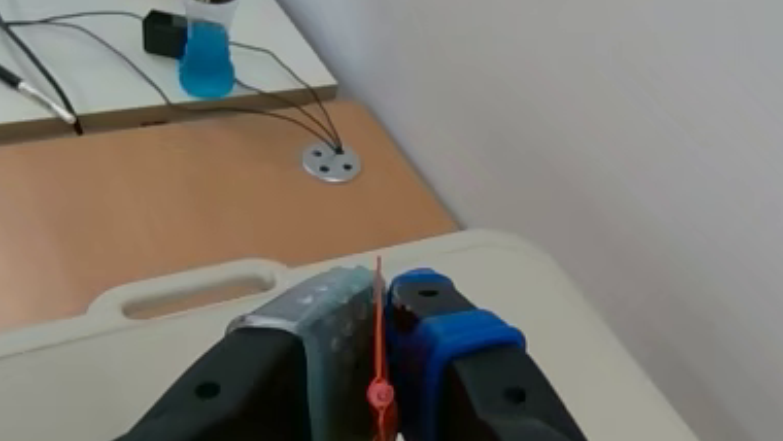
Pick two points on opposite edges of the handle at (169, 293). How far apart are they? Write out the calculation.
True span ~ 13.5 cm
Opposite edges: (86, 313), (285, 267)
Span in the image = sqrt((285 - 86)**2 + (313 - 267)**2) = 204 px
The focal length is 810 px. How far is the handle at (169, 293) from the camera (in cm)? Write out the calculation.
Depth = focal length * true span / span in the image = 810 * 13.5 / 204 = 53.6 cm
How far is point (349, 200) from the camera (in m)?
0.976
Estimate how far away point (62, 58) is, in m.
1.003
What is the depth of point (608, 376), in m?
0.591
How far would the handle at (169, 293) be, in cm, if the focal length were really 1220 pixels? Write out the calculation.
Depth = focal length * true span / span in the image = 1220 * 13.5 / 204 = 80.7 cm
